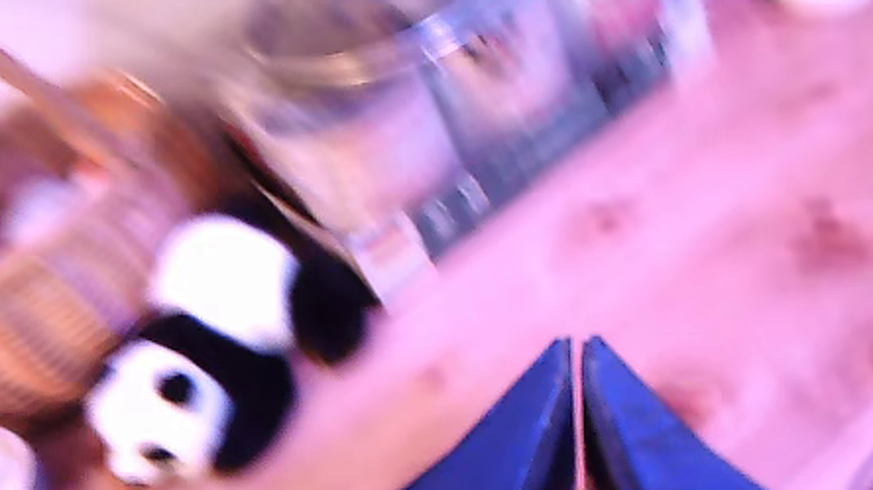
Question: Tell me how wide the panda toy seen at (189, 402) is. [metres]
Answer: 0.11

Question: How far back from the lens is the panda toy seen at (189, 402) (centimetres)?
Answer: 46

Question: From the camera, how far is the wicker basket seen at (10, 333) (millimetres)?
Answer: 482

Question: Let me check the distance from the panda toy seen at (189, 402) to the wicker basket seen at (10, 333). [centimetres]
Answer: 11

